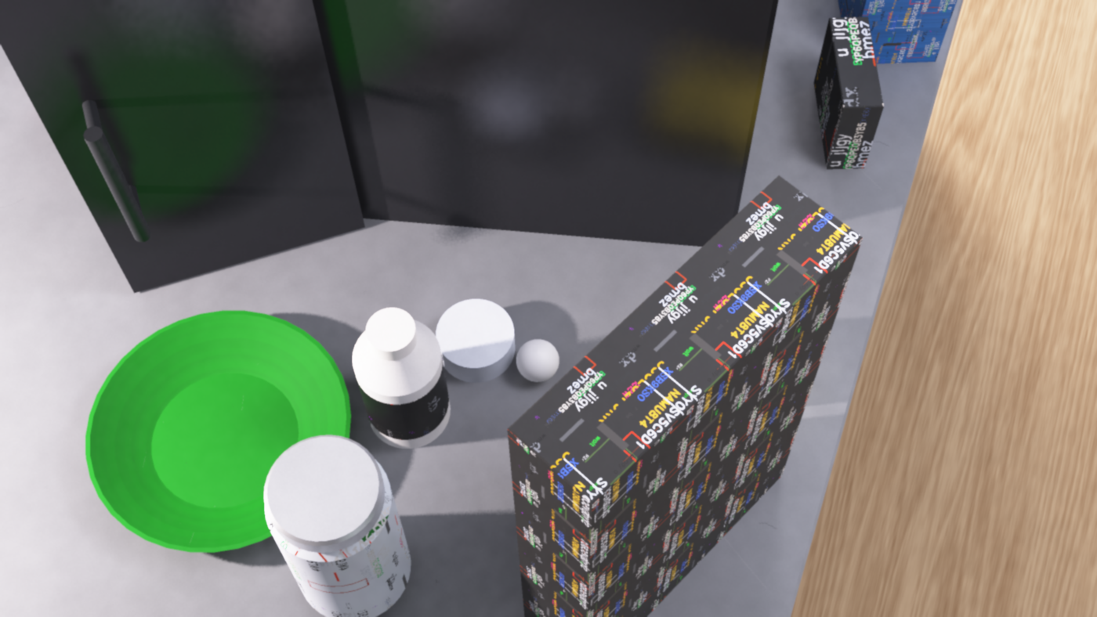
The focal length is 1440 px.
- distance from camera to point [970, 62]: 207 centimetres
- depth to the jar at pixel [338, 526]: 79 centimetres
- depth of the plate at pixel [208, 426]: 97 centimetres
